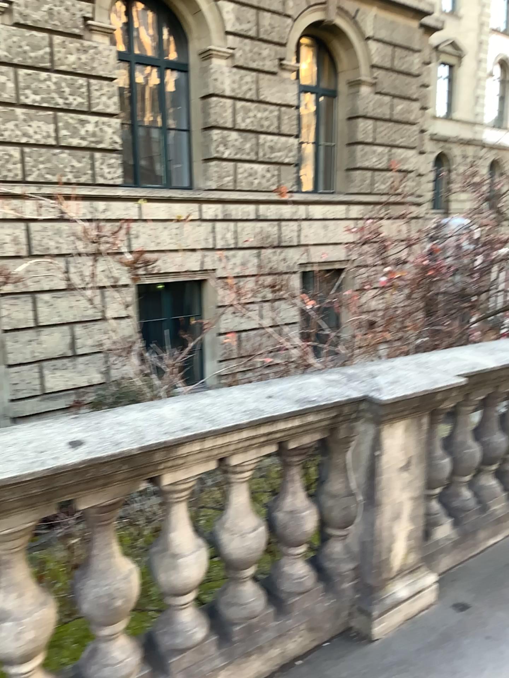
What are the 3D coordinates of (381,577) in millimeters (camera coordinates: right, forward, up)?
(528, 2307, -1013)

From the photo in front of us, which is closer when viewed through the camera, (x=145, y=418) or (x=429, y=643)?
(x=145, y=418)

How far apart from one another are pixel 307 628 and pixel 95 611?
901mm

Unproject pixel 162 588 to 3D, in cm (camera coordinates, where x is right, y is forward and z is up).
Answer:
(-30, 183, -84)

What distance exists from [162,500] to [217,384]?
2.19 feet

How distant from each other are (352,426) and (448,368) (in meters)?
0.52

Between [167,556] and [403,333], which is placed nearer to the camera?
[167,556]

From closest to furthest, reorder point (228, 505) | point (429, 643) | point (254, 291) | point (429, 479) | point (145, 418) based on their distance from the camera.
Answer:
point (145, 418)
point (228, 505)
point (429, 643)
point (429, 479)
point (254, 291)

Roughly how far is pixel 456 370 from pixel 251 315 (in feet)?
4.22

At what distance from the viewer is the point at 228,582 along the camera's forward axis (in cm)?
205

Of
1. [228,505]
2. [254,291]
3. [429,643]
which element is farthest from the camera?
[254,291]

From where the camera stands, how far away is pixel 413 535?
2439mm

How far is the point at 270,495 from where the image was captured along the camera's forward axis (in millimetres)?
2180

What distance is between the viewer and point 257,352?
9.53ft

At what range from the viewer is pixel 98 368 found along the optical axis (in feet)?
8.87

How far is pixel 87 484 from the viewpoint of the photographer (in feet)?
5.02

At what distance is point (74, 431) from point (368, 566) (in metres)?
1.41

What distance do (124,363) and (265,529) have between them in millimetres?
951

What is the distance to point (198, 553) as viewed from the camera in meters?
1.88

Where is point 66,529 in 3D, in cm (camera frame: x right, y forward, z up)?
(-73, 219, -78)

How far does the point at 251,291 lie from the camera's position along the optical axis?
3273 mm

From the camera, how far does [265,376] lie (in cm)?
250
